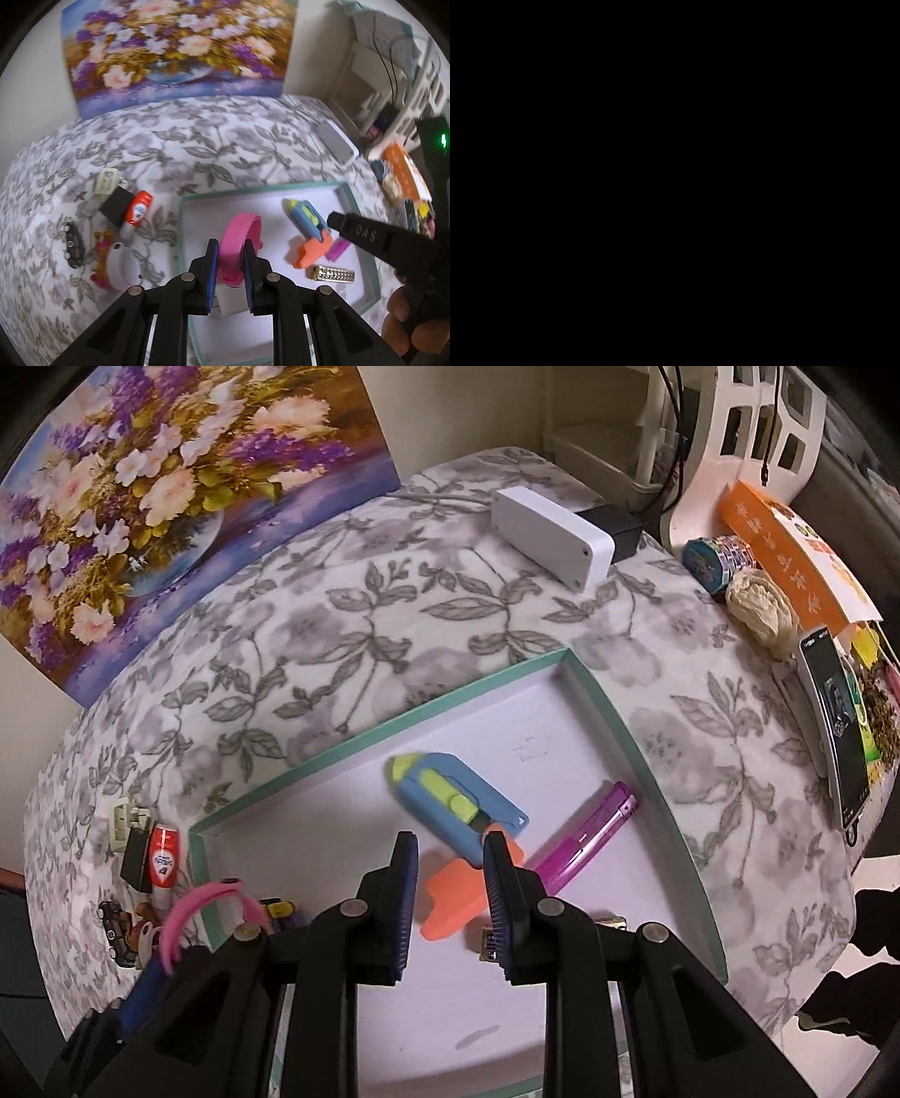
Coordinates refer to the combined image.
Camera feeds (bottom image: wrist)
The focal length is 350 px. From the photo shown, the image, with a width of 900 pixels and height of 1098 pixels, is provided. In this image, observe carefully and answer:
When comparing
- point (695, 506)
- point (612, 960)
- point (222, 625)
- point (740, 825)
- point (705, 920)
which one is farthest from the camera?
point (222, 625)

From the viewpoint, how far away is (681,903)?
0.154 metres

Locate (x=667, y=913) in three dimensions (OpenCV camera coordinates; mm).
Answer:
(129, 105, 156)

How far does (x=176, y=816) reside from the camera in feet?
0.754

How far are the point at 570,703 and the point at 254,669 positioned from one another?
0.253 metres

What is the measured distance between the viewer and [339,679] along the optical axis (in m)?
0.248

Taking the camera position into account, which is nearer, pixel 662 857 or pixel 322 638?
pixel 662 857

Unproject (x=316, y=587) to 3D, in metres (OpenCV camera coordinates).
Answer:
(-0.124, -0.136, 0.291)

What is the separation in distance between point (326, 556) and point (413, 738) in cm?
22.9

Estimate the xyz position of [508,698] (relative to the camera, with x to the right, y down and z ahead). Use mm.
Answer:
(37, -21, 220)

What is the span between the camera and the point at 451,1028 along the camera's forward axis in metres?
0.151

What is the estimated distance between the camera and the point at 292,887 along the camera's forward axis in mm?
195

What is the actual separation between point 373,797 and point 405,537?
24.3cm

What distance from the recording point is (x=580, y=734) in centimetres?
20.5

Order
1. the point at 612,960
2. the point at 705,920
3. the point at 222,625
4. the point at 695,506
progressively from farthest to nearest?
the point at 222,625
the point at 695,506
the point at 705,920
the point at 612,960

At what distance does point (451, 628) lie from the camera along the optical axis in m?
0.250

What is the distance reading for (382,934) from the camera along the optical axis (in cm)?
7.0

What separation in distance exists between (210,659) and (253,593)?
8.4 cm

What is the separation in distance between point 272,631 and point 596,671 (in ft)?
0.894

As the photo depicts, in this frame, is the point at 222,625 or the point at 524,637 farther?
the point at 222,625

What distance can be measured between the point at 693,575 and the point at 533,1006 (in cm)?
36.5

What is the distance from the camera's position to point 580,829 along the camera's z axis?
0.176 meters
